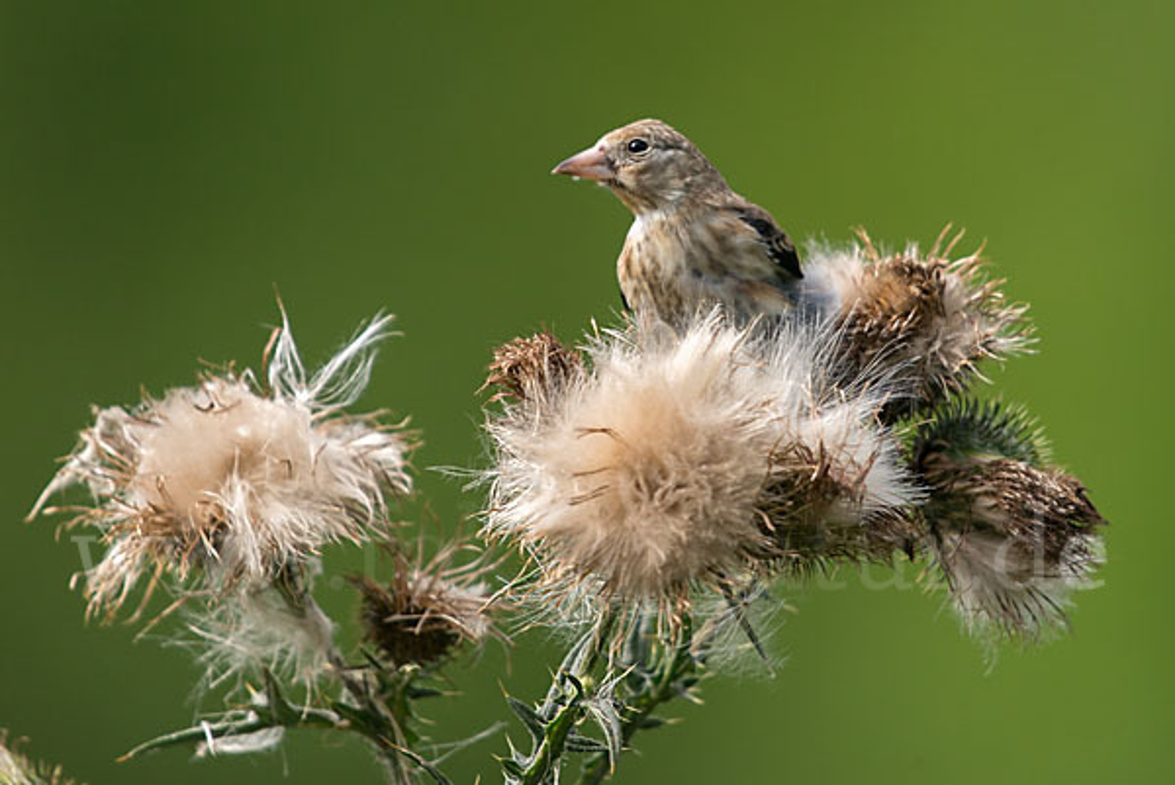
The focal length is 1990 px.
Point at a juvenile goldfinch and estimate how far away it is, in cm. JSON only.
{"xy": [688, 230], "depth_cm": 39.5}
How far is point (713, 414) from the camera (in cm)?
31.7
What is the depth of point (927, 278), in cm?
36.3
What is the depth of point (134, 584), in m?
0.354
